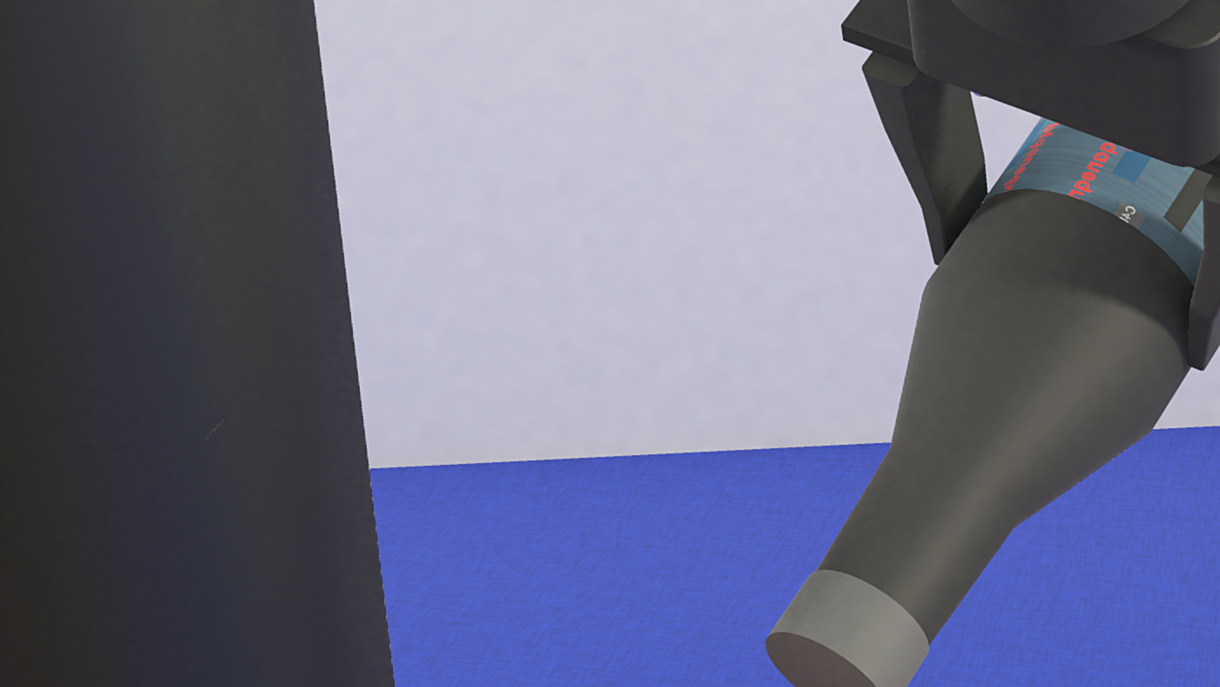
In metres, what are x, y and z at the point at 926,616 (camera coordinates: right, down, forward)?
(0.066, 0.057, 0.545)

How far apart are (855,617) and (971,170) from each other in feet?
0.379

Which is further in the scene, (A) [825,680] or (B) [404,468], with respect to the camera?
(B) [404,468]

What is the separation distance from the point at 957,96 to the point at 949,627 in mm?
1961

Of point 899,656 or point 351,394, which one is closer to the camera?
point 351,394

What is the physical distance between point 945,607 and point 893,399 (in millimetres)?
2358

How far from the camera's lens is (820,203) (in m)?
2.809

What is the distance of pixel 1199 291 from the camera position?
553 millimetres

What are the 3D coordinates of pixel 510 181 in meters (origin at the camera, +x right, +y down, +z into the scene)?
(-0.106, -0.172, 2.784)

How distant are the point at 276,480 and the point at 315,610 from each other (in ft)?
0.040

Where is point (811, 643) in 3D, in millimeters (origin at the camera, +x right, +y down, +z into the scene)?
(42, 62, 538)

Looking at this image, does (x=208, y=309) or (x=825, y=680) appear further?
(x=825, y=680)

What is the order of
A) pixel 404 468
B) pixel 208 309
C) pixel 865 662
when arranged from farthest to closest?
pixel 404 468 > pixel 865 662 > pixel 208 309

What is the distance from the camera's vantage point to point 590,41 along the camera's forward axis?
2733mm

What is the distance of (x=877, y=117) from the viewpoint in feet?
9.110

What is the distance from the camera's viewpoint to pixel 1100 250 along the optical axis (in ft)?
1.854

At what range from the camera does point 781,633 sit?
54.3 centimetres

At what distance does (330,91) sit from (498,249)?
24.9cm

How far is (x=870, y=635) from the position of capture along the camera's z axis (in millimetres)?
537

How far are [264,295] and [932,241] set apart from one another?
16.87 inches

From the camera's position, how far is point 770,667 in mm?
2434

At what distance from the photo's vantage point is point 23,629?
18.6 centimetres

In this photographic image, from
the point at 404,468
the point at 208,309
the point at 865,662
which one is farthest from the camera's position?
the point at 404,468
